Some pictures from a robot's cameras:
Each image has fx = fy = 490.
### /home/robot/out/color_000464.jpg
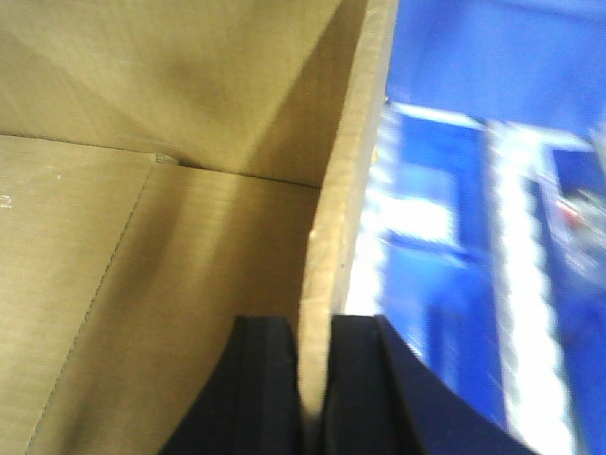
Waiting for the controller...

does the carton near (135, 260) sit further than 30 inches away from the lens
nope
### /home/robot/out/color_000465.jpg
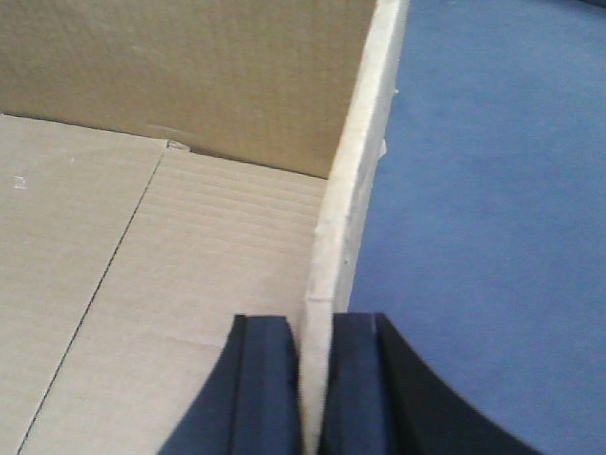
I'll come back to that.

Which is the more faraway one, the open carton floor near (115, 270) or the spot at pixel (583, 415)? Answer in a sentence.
Looking at the open carton floor near (115, 270) and the spot at pixel (583, 415), the one further back is the spot at pixel (583, 415).
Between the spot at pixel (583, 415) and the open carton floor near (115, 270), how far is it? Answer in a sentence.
As the crow flies, the open carton floor near (115, 270) to the spot at pixel (583, 415) is 15 inches.
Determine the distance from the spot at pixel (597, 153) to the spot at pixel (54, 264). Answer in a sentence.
The distance separating the spot at pixel (597, 153) and the spot at pixel (54, 264) is roughly 24 inches.
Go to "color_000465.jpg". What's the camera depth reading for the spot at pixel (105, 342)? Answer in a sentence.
The scene depth at the spot at pixel (105, 342) is 11 inches.
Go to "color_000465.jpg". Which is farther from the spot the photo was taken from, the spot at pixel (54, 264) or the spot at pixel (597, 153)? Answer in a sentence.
Of the two, the spot at pixel (54, 264) and the spot at pixel (597, 153), the farther is the spot at pixel (597, 153).
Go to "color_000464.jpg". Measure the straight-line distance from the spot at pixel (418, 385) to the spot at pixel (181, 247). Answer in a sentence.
The actual distance between the spot at pixel (418, 385) and the spot at pixel (181, 247) is close to 10 inches.
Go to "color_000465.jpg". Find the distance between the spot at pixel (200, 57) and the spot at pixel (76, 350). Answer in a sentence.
The estimated distance from the spot at pixel (76, 350) to the spot at pixel (200, 57) is 7 inches.
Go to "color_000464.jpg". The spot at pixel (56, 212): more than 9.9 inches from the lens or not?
yep
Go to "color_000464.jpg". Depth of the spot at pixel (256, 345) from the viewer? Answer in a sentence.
Relative to the camera, the spot at pixel (256, 345) sits at a depth of 4 inches.
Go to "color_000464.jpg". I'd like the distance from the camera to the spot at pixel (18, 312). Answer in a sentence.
The range from the camera to the spot at pixel (18, 312) is 11 inches.
